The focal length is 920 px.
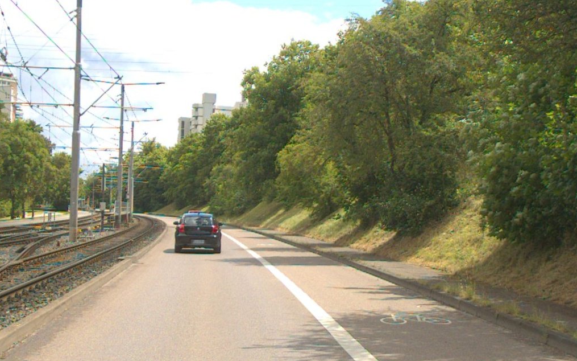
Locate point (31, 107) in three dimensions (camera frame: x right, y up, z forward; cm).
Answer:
(-1155, 314, 4094)

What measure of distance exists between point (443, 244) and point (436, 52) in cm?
681

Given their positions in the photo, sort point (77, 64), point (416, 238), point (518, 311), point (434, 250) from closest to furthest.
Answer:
point (518, 311) → point (434, 250) → point (416, 238) → point (77, 64)

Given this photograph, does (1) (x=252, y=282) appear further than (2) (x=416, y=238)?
No

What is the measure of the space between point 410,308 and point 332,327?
2688 millimetres

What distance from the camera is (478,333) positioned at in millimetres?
12040

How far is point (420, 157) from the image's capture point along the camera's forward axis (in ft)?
106

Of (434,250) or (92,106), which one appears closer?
(434,250)

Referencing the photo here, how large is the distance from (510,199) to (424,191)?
10827 millimetres

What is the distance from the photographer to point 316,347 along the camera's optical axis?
10.7 m

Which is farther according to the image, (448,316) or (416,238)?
(416,238)

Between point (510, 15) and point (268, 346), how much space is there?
720 centimetres

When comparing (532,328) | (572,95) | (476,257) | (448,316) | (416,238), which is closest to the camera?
(532,328)

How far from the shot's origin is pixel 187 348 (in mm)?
10537

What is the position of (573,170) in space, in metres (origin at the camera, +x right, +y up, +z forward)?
(4.86, 0.16, 15.92)

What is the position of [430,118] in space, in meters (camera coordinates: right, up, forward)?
(4.64, 1.92, 30.32)

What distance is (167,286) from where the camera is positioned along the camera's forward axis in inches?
738

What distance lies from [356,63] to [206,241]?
315 inches

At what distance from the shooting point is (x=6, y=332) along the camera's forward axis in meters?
10.2

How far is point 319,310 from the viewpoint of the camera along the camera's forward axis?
14.7 meters

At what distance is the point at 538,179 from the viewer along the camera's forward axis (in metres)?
18.2

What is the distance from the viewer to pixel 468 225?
1039 inches

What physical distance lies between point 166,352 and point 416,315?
5.23 m
